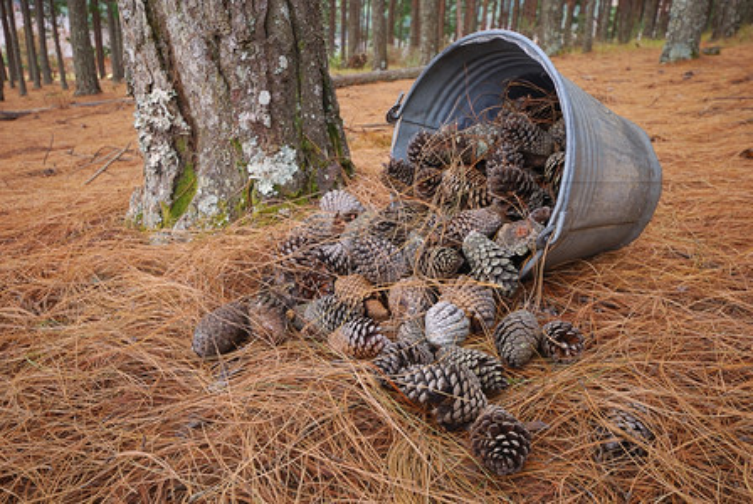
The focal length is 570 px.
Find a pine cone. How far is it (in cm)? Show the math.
Position in the image: (444, 392)
Edges: (399, 375), (483, 407)
Span in pixels = sqrt((483 - 399)^2 + (407 - 375)^2) = 90 px
Real span: about 8.1 cm
Distance from the camera = focal length * real span / span in pixels = 570 * 8.1 / 90 = 51.3 cm
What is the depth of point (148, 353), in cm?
62.9
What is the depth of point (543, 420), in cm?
52.9
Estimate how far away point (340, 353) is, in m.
0.60
